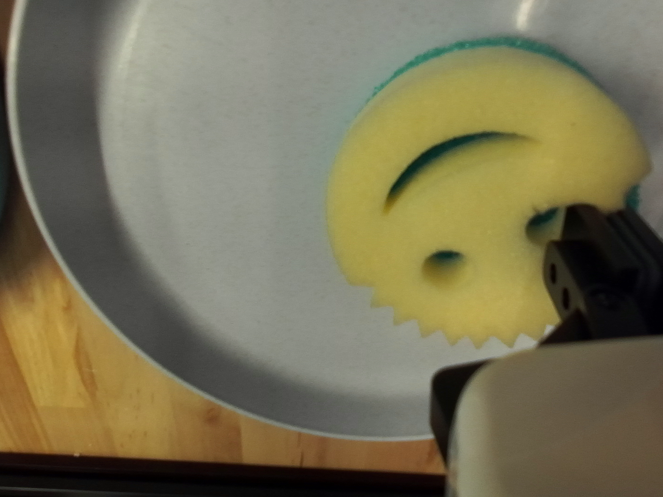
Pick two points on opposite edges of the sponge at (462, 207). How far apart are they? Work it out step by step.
Physical span ≈ 9.5 cm
Edge pixels: (393, 320), (554, 60)
Apparent span = √((554 - 393)² + (320 - 60)²) = 306 px
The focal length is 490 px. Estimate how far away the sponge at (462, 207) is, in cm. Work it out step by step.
Depth = focal length · physical span / apparent span = 490 · 9.5 / 306 = 15.2 cm
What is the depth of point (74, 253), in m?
0.18
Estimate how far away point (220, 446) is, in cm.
27.7
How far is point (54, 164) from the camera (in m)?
0.17
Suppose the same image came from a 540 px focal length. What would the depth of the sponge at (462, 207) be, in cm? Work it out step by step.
Depth = focal length · physical span / apparent span = 540 · 9.5 / 306 = 16.8 cm
